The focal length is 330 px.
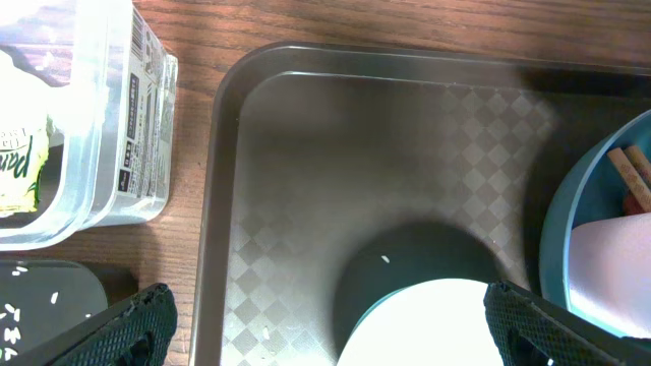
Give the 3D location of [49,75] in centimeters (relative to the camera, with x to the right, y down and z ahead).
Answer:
(-17.7, -6.8, 20.7)

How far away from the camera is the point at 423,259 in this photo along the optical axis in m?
0.209

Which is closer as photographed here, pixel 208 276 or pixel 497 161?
pixel 208 276

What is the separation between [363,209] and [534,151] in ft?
0.406

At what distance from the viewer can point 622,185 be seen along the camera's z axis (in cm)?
21.7

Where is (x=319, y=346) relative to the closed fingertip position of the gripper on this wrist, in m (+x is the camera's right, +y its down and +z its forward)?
(-0.004, 0.065, 0.103)

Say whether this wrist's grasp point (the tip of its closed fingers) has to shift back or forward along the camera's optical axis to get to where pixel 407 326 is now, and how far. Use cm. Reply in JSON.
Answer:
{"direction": "forward", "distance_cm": 6.6}

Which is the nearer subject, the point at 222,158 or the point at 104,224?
the point at 104,224

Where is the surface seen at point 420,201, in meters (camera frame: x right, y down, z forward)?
(0.060, 0.012, 0.214)

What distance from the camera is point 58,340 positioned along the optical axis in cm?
6.4

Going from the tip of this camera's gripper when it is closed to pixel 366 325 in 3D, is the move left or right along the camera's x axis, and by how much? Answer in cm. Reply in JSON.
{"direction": "right", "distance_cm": 1.9}

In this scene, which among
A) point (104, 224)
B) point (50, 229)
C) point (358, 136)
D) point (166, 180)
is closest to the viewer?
point (50, 229)

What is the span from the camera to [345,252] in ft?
0.678

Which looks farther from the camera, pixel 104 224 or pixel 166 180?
pixel 166 180

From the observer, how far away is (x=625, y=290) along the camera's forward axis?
0.500 feet

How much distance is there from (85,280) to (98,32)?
0.122 meters

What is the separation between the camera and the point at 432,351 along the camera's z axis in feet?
0.544

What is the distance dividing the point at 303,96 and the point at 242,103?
0.131 ft

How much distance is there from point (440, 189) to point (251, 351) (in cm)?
15.4

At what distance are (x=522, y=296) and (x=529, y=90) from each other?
19.6cm

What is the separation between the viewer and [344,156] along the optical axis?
8.46 inches

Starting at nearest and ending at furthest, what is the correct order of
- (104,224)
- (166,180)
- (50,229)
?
(50,229) → (104,224) → (166,180)

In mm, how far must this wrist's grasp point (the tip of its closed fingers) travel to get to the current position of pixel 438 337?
100

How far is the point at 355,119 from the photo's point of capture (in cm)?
21.9

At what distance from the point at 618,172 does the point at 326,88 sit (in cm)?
19.7

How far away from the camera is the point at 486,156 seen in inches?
8.66

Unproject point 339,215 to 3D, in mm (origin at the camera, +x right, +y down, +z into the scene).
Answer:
(7, 20, 210)
